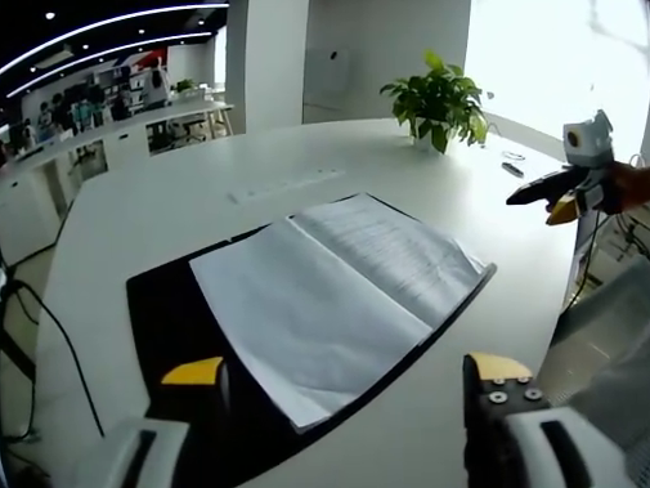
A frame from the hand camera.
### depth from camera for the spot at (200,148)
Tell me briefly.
The spot at (200,148) lies at roughly 875 mm from the camera.

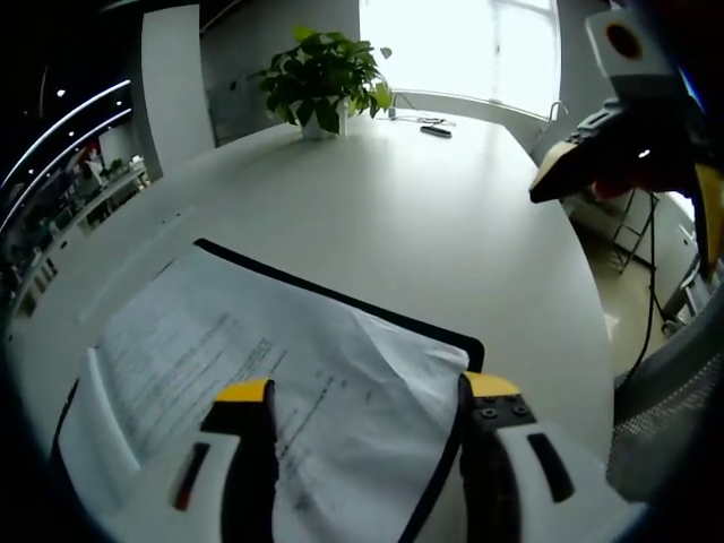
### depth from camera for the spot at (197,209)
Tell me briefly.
The spot at (197,209) lies at roughly 317 mm from the camera.

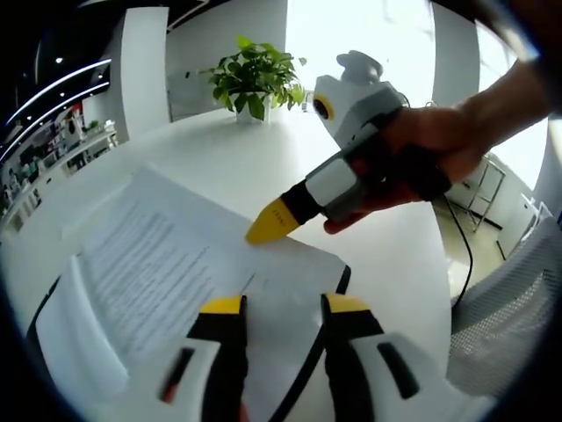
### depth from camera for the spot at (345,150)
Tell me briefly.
The spot at (345,150) lies at roughly 113 mm from the camera.

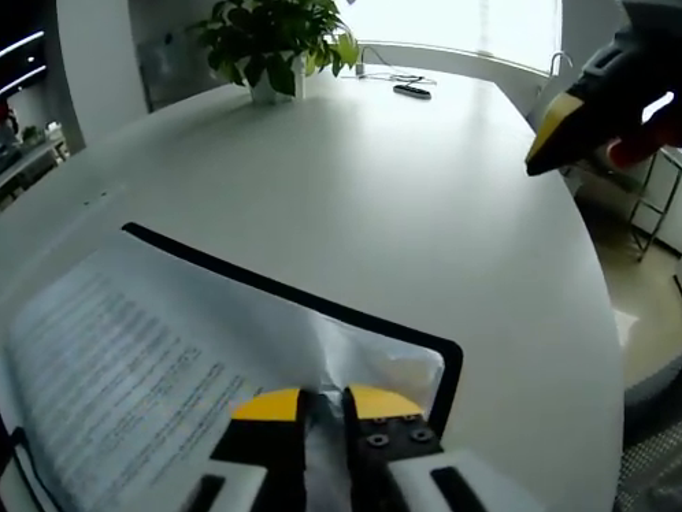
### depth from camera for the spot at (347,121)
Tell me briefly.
The spot at (347,121) lies at roughly 448 mm from the camera.

